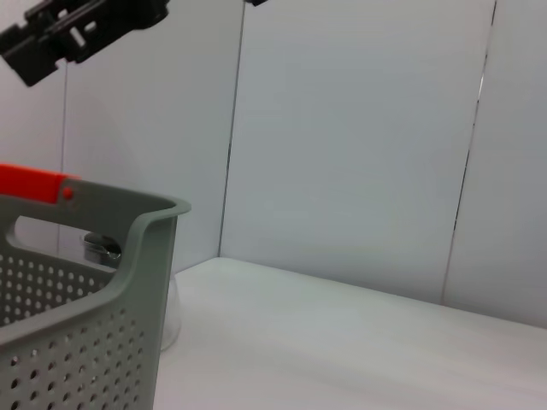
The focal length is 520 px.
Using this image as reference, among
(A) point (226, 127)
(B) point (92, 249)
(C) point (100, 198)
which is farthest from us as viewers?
(A) point (226, 127)

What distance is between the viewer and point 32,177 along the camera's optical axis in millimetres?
403

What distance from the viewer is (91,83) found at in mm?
580

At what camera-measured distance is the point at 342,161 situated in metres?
0.854

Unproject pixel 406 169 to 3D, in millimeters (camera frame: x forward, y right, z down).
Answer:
(823, 219, -62)

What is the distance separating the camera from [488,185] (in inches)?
31.06

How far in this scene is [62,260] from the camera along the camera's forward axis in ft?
1.323

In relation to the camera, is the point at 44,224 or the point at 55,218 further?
the point at 44,224

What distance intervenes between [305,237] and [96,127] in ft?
1.367

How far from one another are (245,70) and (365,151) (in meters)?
0.247

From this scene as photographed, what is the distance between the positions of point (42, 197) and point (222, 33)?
0.513 m

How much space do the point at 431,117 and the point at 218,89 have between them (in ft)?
1.104

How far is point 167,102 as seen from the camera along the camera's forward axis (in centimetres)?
72.0

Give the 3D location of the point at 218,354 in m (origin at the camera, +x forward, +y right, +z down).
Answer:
(0.558, -0.053, 0.156)

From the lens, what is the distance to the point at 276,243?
90.8 centimetres

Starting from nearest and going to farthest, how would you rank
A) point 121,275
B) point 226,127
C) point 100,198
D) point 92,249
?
1. point 121,275
2. point 100,198
3. point 92,249
4. point 226,127

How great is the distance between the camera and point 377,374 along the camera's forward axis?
1.823 feet

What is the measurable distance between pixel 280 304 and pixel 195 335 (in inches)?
6.60

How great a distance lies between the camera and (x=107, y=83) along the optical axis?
1.979 feet

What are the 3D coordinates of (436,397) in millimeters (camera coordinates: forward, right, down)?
(522, 167, 188)

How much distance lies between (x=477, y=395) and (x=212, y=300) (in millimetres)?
347

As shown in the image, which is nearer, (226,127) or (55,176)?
(55,176)

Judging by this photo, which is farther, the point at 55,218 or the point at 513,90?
the point at 513,90
